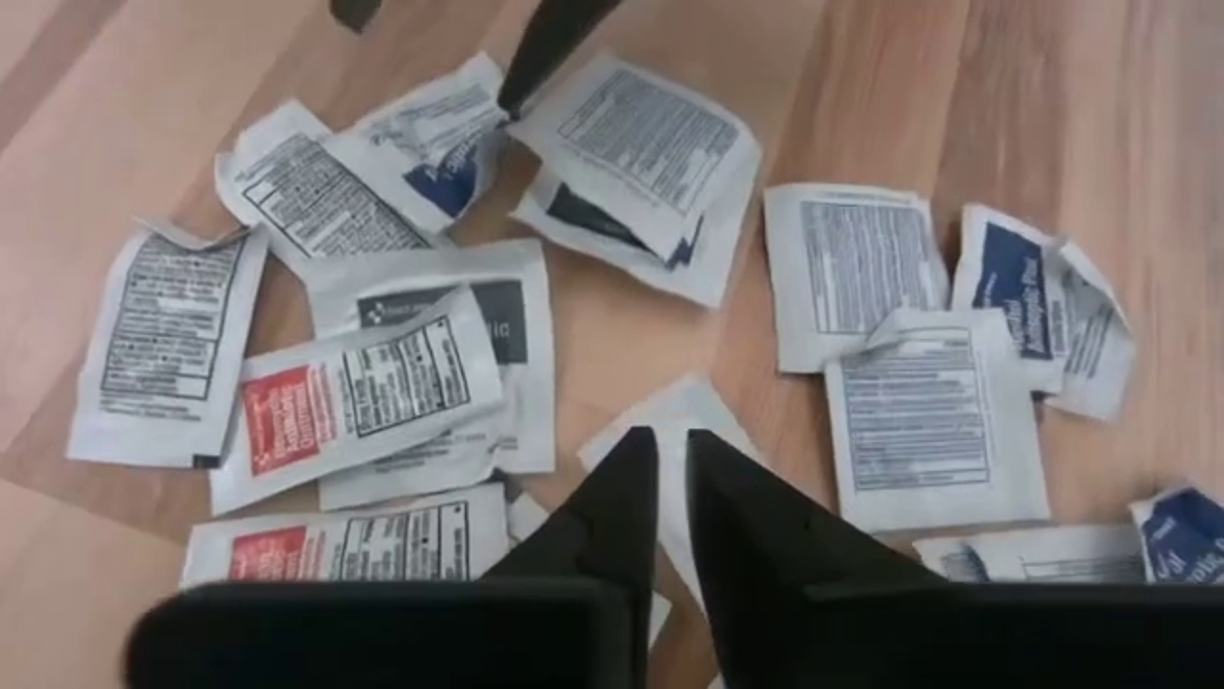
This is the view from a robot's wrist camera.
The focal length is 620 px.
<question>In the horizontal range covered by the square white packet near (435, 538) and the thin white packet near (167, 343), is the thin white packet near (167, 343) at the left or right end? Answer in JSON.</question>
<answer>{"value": "left"}</answer>
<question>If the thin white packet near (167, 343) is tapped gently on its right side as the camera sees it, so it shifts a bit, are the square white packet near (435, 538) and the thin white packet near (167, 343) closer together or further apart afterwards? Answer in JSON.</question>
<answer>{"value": "further apart"}</answer>
